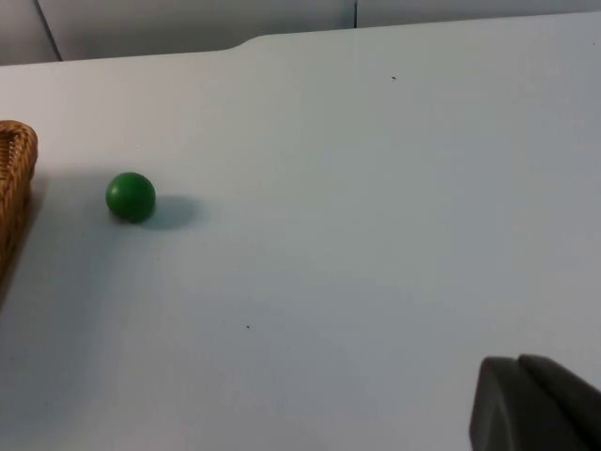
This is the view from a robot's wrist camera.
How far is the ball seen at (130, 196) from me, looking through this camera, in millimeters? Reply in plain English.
In this image, the depth of the ball seen at (130, 196) is roughly 503 millimeters.
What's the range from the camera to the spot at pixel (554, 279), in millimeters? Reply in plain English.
Relative to the camera, the spot at pixel (554, 279) sits at a depth of 457 millimeters.
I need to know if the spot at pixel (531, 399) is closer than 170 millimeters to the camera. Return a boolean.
True
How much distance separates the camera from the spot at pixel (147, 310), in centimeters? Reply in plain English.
From the viewpoint of this photo, the spot at pixel (147, 310) is 45.9 centimeters away.
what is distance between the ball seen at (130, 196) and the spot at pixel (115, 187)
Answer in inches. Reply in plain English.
The vector from the ball seen at (130, 196) to the spot at pixel (115, 187) has a length of 0.6 inches.
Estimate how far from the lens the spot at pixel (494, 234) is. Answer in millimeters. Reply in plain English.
Measured from the camera, the spot at pixel (494, 234) is 493 millimeters away.
